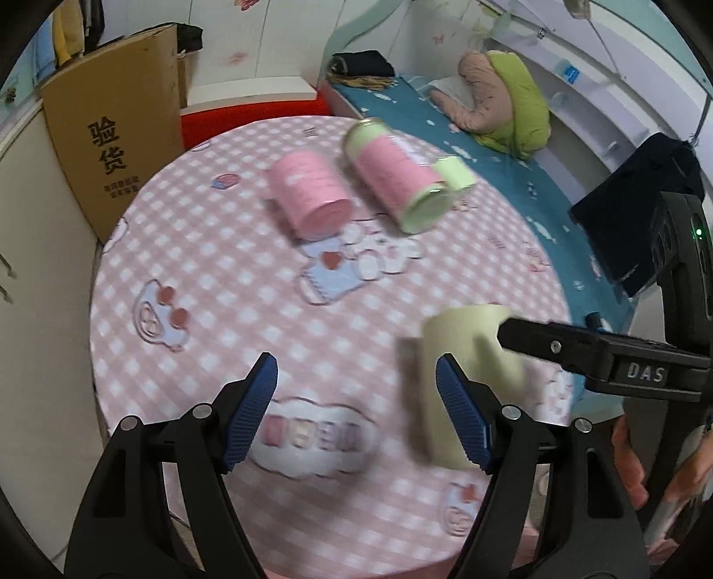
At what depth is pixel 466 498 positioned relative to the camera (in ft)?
0.53

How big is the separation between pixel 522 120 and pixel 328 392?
1.55 m

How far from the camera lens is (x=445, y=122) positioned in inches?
47.78

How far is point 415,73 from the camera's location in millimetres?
1430

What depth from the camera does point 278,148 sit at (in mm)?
310

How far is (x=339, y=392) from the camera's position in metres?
0.19

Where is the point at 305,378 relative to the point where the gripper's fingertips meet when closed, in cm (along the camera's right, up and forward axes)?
(-3.7, -3.1, 5.7)

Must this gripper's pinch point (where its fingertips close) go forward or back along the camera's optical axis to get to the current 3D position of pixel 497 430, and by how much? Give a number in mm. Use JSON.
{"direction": "back", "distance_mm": 64}

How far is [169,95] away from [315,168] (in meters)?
0.86

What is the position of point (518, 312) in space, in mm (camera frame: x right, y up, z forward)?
(184, -29, 274)

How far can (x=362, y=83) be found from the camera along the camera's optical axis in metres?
1.14

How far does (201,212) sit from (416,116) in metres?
1.26

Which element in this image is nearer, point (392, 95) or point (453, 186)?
point (453, 186)

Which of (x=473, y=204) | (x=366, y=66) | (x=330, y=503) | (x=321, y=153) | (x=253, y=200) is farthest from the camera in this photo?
(x=366, y=66)

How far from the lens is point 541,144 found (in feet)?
3.71

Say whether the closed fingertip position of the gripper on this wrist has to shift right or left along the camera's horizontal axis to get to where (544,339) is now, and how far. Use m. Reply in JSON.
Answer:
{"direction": "right", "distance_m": 0.087}

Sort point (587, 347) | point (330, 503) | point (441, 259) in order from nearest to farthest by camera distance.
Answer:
point (587, 347), point (330, 503), point (441, 259)

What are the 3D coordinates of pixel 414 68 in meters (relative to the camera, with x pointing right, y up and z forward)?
(0.384, 1.479, 1.386)

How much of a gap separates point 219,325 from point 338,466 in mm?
135

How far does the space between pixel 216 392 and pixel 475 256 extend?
29.3 centimetres

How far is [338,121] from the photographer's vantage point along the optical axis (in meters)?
0.38

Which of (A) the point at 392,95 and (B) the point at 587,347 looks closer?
(B) the point at 587,347

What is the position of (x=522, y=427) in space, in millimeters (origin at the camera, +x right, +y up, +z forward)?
(48, -41, 62)

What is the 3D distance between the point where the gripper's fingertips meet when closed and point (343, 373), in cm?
7.3

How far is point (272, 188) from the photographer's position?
22.9cm

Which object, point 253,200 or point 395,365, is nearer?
point 395,365

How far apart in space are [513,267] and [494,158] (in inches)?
45.85
